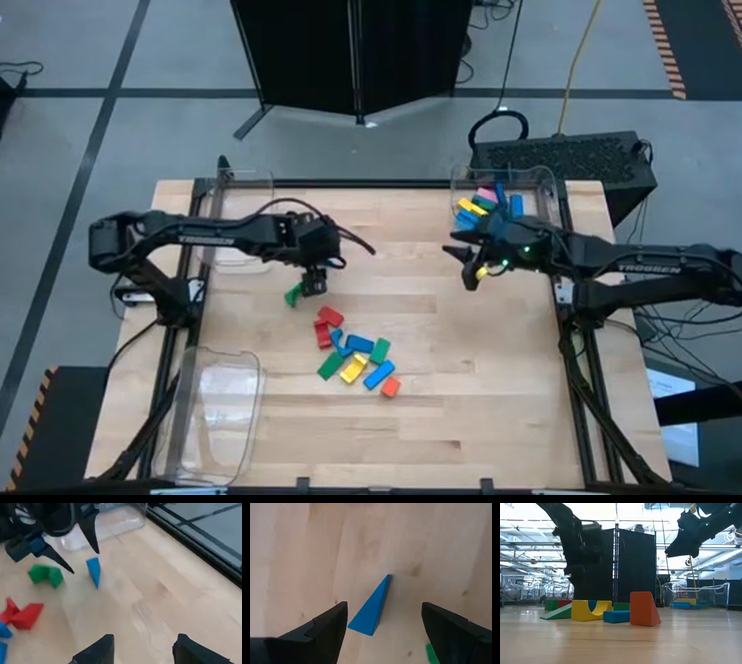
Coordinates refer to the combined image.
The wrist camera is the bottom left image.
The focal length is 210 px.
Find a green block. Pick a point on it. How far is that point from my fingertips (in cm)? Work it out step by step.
Where the fingertips would meet: at (147, 641), depth ≈ 10.9 cm
Green block: at (45, 575), depth ≈ 43.0 cm
Forward = object depth - fingertip depth = 43.0 - 10.9 = 32.1 cm
Right of the fingertips ≈ -17.9 cm
Down from the fingertips ≈ -8.0 cm
Total distance = sqrt(forward^2 + right^2 + down^2) = sqrt(32.1^2 + (-17.9)^2 + (-8.0)^2) = 37.6 cm
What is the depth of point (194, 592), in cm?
37.7
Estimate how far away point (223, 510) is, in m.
2.306
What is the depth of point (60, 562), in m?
0.351
